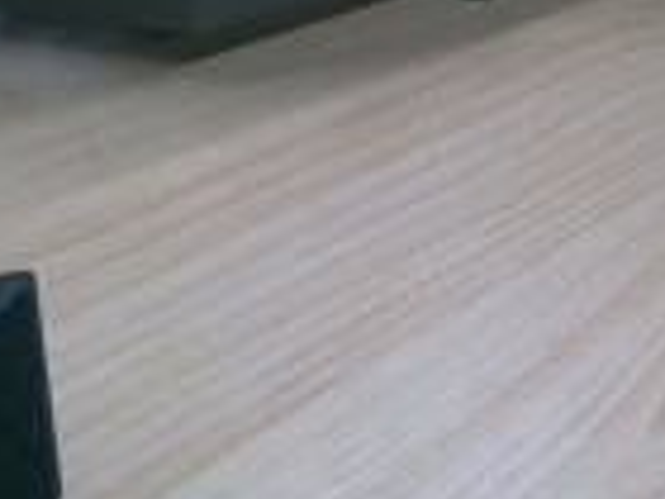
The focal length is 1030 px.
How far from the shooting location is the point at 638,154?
380mm

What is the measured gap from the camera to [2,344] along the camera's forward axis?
0.284ft

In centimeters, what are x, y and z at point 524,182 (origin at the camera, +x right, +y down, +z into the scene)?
(6.9, -2.3, 36.0)

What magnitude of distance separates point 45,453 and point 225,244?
22.9 cm

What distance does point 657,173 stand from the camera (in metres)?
0.370

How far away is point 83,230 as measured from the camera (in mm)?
323

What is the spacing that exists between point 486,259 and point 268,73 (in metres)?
0.125

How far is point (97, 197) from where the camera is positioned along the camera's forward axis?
33.6 centimetres

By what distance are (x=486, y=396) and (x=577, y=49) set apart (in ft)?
0.687

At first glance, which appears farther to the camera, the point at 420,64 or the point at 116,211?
the point at 420,64

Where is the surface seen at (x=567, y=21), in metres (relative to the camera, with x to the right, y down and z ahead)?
(0.106, -0.102, 0.454)

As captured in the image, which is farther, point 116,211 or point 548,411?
point 116,211

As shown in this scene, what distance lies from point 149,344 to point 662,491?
5.61 inches

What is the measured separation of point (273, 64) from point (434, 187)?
9.3 centimetres

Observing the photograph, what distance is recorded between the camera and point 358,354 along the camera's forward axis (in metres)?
0.292

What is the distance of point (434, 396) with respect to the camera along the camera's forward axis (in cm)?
28.1

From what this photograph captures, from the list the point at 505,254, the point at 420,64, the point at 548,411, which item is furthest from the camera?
the point at 420,64

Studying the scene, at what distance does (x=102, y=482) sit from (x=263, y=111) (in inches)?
6.67

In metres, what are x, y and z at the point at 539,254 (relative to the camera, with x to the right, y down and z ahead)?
(0.068, 0.002, 0.331)

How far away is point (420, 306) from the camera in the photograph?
30.8 cm

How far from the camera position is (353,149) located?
367mm

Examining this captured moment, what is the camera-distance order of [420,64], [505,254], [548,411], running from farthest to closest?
[420,64] → [505,254] → [548,411]
